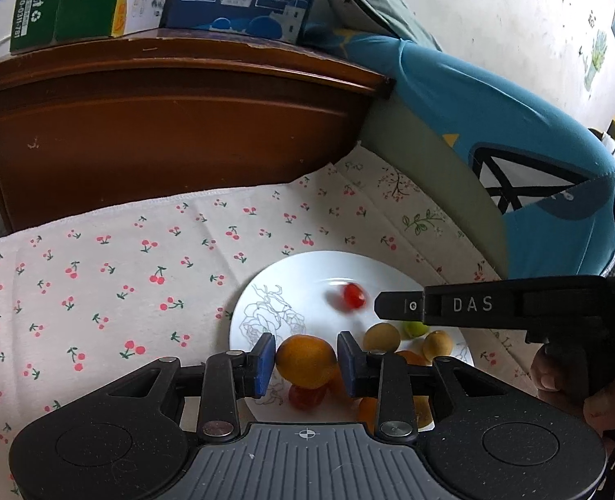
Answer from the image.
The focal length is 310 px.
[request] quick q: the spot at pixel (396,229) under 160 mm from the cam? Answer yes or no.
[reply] no
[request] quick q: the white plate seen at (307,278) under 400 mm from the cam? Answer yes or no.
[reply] yes
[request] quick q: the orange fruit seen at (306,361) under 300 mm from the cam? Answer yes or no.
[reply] yes
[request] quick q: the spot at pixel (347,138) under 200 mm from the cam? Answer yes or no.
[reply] no
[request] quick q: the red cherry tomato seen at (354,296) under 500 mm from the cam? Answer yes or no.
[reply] yes
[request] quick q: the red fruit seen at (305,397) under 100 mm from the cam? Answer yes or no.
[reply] no
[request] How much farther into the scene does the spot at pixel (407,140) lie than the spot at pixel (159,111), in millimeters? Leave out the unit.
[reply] 64
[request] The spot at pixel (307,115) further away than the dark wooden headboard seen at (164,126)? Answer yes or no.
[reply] yes
